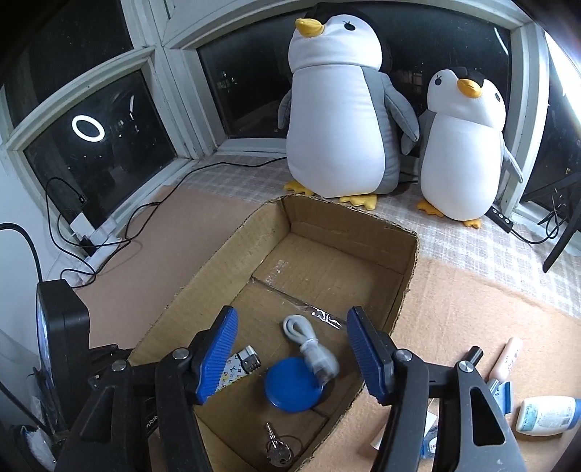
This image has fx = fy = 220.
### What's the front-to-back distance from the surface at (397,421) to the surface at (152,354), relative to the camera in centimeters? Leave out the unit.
12.6

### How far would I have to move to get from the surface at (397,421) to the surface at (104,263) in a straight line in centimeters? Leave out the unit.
52.0

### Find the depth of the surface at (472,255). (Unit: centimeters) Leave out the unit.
22.1

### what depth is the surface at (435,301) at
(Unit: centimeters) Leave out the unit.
19.8

